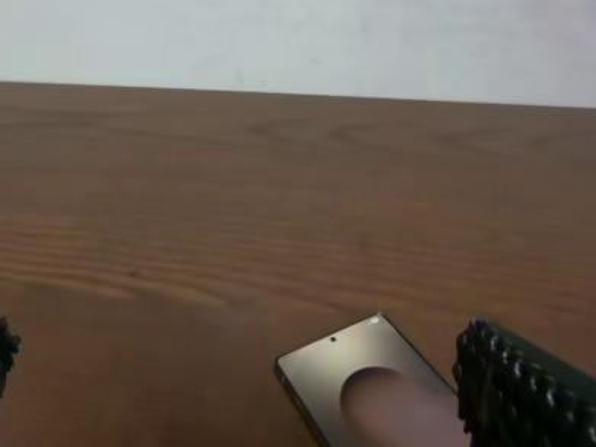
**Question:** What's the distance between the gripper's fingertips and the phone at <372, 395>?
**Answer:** 0.194 m.

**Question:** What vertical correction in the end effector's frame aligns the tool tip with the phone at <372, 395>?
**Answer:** 0.144 m down.

